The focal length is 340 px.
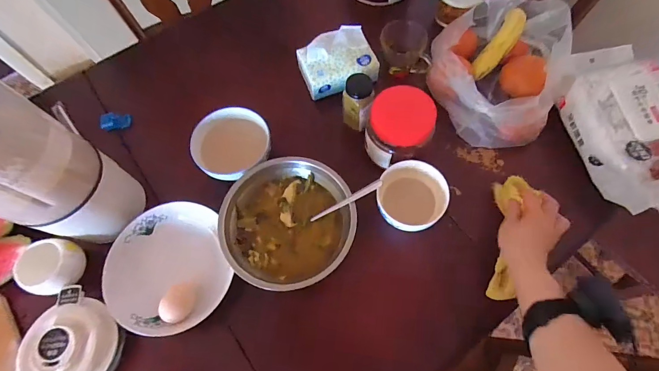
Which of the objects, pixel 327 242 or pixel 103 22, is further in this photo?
pixel 103 22

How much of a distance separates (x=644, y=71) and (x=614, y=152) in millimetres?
167

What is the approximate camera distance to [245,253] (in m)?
0.51

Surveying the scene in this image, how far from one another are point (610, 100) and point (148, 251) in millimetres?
772

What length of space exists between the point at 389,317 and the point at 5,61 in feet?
7.13

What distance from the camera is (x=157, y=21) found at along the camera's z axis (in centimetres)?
117.9

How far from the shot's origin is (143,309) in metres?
0.51

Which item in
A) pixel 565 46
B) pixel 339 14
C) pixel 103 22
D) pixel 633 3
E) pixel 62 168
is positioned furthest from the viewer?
pixel 103 22

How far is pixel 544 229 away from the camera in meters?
0.46

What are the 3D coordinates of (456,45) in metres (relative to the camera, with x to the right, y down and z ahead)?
(0.221, -0.242, 0.581)

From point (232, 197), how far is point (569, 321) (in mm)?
451

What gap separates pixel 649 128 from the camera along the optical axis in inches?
19.71

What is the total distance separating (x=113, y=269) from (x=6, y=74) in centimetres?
173.8

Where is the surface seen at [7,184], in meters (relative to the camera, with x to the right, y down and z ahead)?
(-0.339, -0.001, 0.381)

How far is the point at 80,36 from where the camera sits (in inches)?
64.35

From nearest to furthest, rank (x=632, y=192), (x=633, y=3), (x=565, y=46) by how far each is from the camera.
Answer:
(x=632, y=192) → (x=565, y=46) → (x=633, y=3)

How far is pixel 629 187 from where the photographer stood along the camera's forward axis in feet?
1.62

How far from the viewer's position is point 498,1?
613 mm

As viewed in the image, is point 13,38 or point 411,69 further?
point 13,38

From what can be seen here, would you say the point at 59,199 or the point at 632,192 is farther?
the point at 632,192

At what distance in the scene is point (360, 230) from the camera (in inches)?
22.60

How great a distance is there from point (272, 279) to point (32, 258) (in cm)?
34.9

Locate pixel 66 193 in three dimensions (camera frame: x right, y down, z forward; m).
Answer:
(-0.328, 0.010, 0.448)
